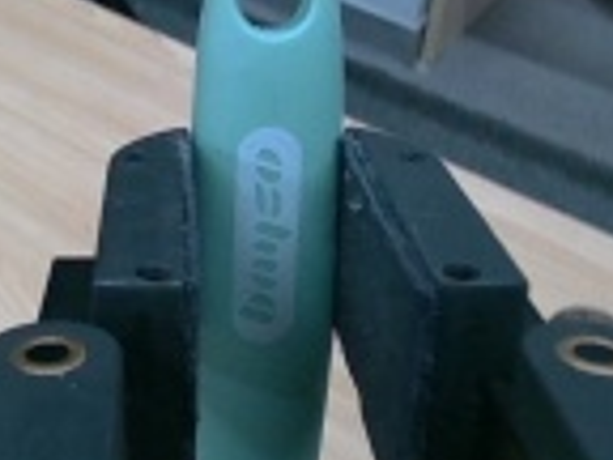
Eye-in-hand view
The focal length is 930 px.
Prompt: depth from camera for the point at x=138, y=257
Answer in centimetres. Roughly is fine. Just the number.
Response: 8

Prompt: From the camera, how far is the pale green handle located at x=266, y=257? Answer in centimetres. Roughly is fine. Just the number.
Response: 11

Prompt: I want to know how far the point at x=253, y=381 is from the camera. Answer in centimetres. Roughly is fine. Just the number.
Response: 12

